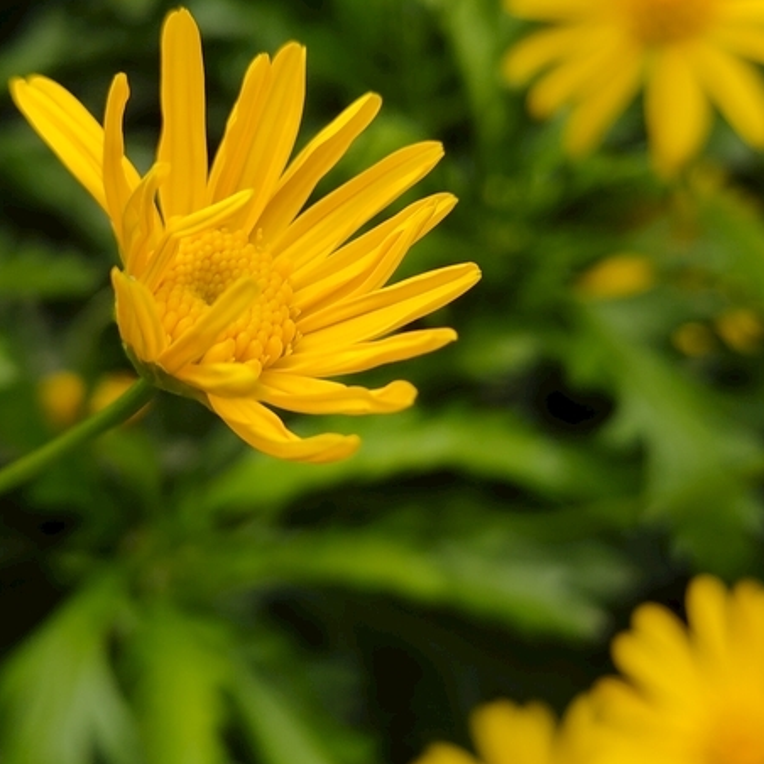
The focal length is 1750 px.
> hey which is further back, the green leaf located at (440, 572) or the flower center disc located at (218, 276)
green leaf
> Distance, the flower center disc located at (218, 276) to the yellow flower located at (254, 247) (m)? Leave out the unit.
0.006
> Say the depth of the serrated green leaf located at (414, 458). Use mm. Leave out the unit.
246
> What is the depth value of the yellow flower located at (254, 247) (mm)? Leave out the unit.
160
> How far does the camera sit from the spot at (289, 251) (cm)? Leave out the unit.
16.1
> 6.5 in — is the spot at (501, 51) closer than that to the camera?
Nope
